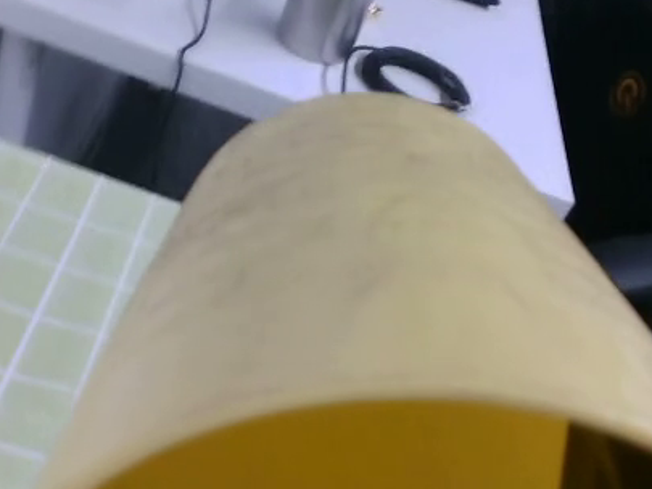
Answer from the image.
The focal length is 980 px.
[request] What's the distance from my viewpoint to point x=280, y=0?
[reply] 99.1 centimetres
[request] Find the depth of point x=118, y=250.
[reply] 63.7 centimetres
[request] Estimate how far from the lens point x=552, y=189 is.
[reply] 89.3 centimetres
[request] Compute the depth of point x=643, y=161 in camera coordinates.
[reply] 119.8 centimetres
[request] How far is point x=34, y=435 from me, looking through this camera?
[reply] 51.5 centimetres
